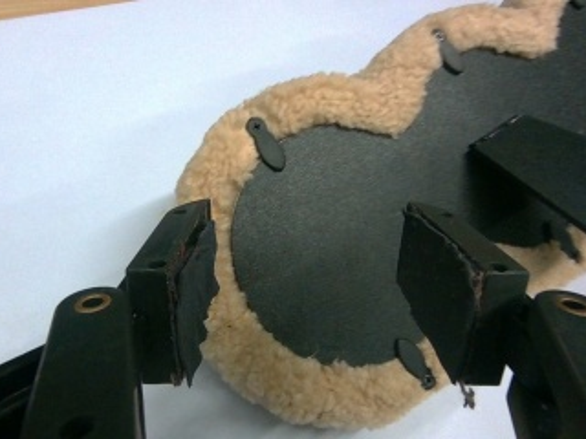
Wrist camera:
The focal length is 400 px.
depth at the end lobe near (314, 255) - 0.13 m
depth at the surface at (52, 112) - 0.23 m
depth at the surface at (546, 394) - 0.06 m
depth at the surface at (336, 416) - 0.13 m
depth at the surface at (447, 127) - 0.15 m
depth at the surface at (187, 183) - 0.13 m
